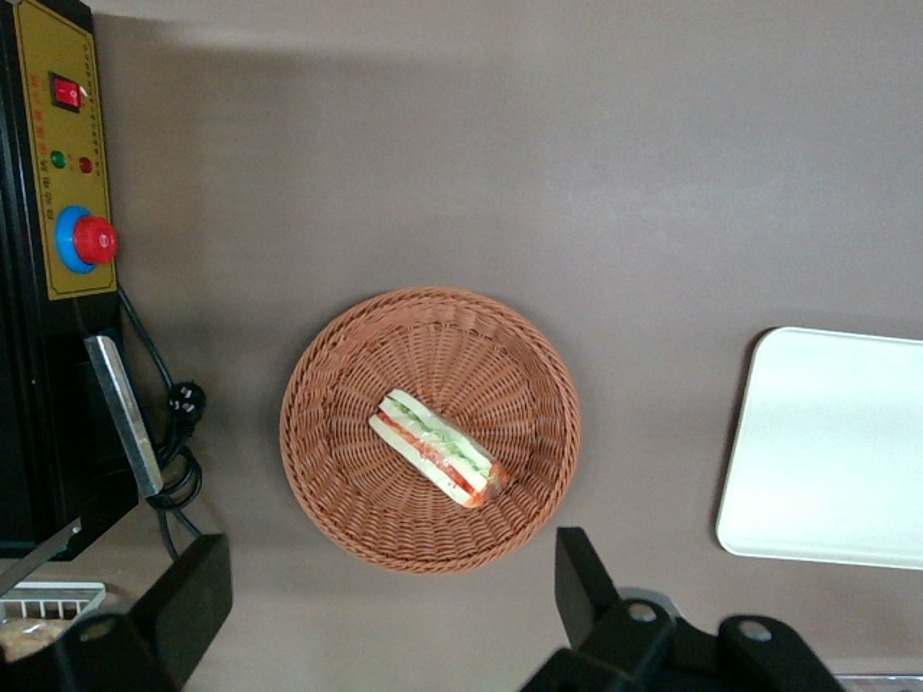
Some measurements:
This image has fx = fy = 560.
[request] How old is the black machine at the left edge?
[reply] The photo can't show how old the machine is, so I can't tell.
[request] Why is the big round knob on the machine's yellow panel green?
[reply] The big round knob isn't green; it is red with a blue base.
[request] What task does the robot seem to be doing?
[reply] Handling a sandwich, likely preparing food
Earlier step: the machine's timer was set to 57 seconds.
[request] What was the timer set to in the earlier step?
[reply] The timer was set to 57 seconds.
